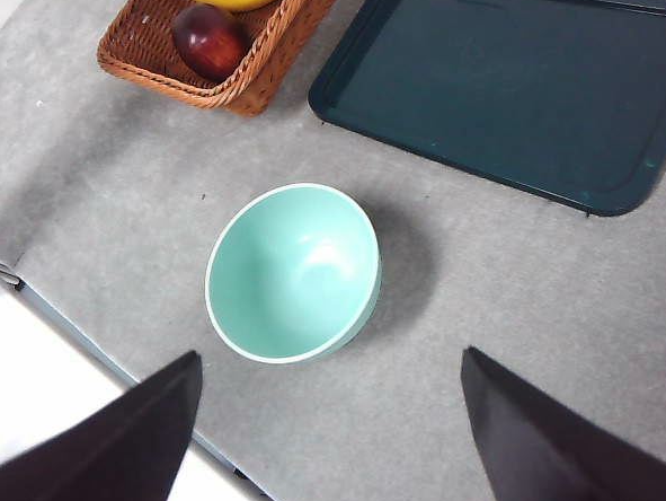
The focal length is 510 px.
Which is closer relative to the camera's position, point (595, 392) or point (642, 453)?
point (642, 453)

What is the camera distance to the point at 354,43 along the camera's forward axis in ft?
1.450

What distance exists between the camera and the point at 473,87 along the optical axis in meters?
0.382

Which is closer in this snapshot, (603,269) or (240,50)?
(603,269)

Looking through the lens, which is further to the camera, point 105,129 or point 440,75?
point 105,129

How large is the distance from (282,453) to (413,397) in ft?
0.310

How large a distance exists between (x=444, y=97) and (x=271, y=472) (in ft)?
0.967

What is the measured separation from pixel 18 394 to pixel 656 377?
473 millimetres

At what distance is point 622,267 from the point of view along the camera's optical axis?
0.301 m

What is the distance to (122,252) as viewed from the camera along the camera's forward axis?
0.456 meters

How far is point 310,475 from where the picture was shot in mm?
324

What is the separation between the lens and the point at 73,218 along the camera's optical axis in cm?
49.5

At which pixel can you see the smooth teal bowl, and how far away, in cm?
[294,272], 38.0 cm

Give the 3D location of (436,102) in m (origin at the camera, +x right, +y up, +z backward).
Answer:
(0.079, 0.114, -0.389)

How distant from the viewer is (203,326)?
15.62 inches

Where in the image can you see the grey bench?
(109, 190)

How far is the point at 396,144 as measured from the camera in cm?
38.7

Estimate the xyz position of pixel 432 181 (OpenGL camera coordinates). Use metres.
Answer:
(0.072, 0.051, -0.369)

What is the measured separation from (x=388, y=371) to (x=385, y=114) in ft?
0.656
